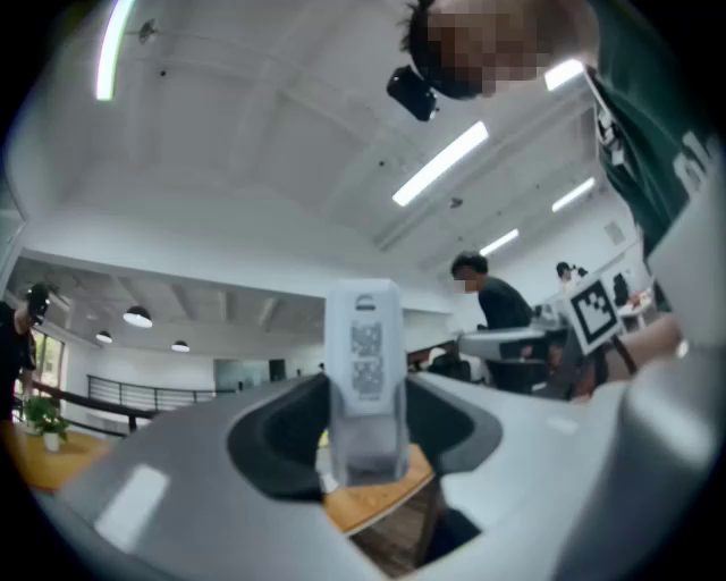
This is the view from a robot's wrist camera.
> At what distance from the camera does point 412,325 appear?
5.90 m
> What depth does the camera see point 415,257 at?
4.14 m
> Which one is closer to the lens, the remote at pixel 365,363 or point 492,218, in this image?
the remote at pixel 365,363
